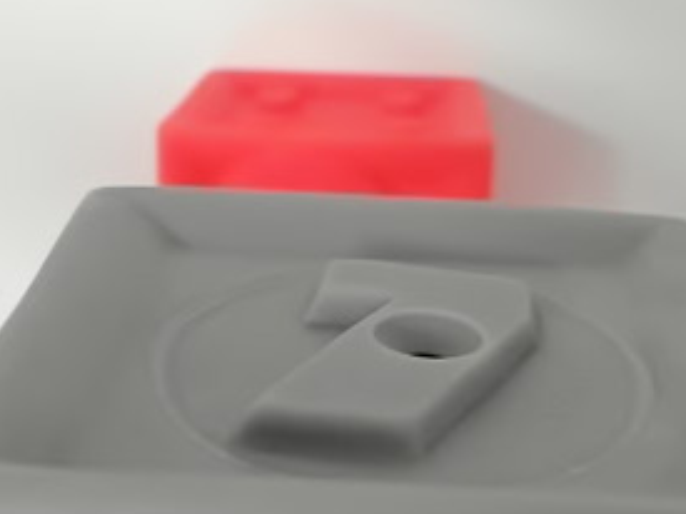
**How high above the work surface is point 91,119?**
0.000m

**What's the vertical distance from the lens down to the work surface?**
0.247m

